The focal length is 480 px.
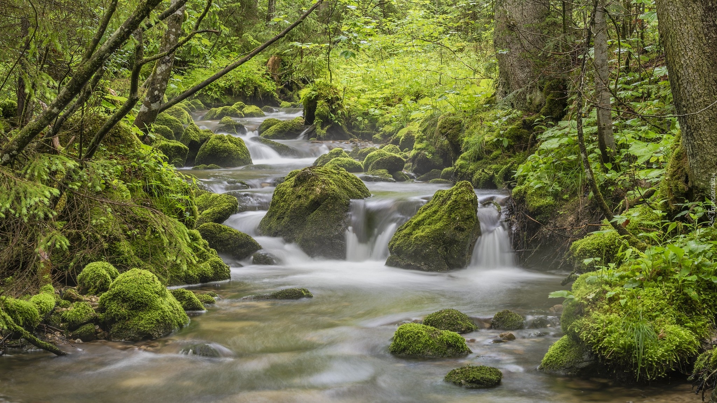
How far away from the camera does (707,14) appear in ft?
13.0

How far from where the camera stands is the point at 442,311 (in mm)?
5887

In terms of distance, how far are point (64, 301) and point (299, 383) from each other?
2.81 meters

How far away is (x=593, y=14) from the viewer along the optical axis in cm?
421

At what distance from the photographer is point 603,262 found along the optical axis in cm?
469

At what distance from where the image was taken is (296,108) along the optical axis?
26.4 m

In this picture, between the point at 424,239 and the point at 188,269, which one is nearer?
the point at 188,269

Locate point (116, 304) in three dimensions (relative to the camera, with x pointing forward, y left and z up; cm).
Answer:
(541, 273, -116)

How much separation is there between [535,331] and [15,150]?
210 inches

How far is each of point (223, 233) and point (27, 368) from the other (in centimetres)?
520

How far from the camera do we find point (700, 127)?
4.02 metres

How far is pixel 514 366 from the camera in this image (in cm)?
483

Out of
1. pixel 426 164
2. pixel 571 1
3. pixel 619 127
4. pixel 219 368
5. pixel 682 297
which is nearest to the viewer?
pixel 682 297

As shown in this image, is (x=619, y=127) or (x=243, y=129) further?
(x=243, y=129)

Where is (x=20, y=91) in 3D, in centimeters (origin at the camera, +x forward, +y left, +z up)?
(362, 255, 83)

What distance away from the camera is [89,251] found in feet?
10.5

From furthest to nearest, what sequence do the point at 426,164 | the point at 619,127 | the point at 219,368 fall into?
the point at 426,164 → the point at 619,127 → the point at 219,368

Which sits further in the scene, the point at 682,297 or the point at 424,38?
the point at 424,38

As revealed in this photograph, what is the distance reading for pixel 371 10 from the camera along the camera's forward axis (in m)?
3.96

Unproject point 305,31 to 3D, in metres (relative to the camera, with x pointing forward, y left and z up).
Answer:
(20.59, 2.29, 7.30)

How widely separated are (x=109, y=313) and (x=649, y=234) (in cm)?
559

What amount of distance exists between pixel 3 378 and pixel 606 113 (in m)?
7.39

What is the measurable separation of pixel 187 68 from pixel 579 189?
604 cm
